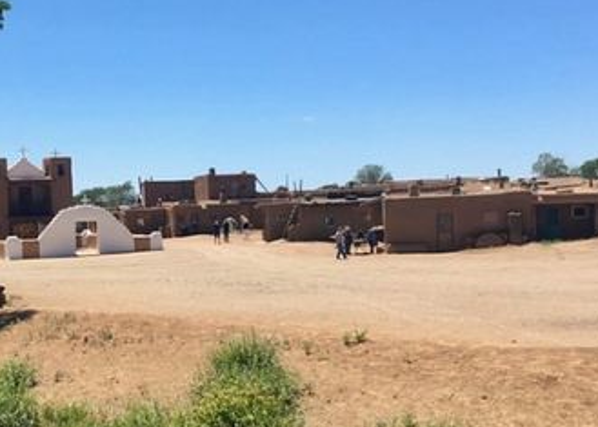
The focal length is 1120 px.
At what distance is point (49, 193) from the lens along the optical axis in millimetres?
79107

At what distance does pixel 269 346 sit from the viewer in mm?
23212

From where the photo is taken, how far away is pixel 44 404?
22.3 metres

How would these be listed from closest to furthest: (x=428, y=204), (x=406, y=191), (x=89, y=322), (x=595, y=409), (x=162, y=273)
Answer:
(x=595, y=409)
(x=89, y=322)
(x=162, y=273)
(x=428, y=204)
(x=406, y=191)

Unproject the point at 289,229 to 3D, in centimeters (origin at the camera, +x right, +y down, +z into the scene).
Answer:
(-55, 101, 6721)

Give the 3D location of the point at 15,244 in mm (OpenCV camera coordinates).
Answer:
(-15666, 1714, 61553)

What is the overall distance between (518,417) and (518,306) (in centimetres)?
1268

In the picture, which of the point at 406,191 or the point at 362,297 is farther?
the point at 406,191

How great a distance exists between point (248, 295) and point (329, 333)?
11269 mm

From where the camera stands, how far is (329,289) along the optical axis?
124 feet

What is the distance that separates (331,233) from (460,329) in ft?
133

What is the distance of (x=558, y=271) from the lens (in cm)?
4295

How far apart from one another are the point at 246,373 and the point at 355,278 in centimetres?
2126

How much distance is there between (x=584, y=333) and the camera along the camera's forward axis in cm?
2526

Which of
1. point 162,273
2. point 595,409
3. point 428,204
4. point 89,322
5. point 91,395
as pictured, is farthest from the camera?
point 428,204

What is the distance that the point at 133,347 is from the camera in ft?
83.9

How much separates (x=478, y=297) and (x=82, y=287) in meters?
14.1

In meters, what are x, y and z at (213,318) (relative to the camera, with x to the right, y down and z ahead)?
(-2.13, 2.63, 27.76)

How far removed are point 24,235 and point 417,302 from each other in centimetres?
4544

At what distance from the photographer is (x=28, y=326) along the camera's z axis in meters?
28.7

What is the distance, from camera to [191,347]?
81.4ft

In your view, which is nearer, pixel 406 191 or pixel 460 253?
pixel 460 253
